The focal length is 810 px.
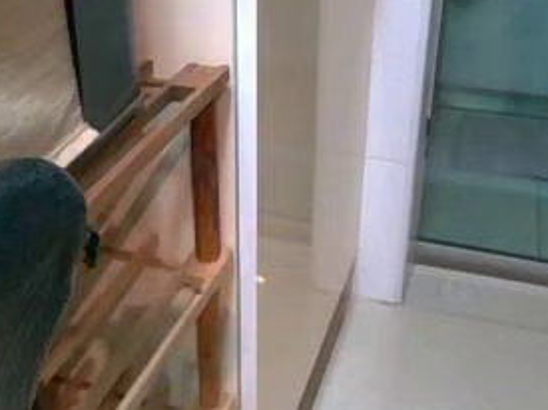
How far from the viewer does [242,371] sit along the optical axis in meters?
0.820

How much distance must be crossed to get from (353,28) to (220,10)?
36.9 cm

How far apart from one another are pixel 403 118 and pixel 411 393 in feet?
1.276

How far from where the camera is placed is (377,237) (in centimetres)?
125.0

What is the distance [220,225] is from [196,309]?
79 mm

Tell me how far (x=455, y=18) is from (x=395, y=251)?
374 mm

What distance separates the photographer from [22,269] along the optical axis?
0.083 meters

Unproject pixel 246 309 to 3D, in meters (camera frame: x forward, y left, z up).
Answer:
(0.785, 0.026, -0.099)

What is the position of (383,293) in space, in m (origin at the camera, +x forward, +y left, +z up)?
(1.295, -0.175, -0.139)

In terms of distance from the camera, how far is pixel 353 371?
119.6 centimetres

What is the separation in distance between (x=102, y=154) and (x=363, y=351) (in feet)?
2.643

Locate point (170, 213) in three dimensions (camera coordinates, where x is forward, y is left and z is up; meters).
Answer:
(0.711, 0.091, -0.007)

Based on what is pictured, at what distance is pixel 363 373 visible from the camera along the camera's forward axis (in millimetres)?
1193

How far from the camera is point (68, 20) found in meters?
0.442

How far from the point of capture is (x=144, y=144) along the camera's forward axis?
539 mm

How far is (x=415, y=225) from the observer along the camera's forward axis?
1.322 metres

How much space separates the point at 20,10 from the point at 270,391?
0.586 m

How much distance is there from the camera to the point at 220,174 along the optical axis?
2.305 feet
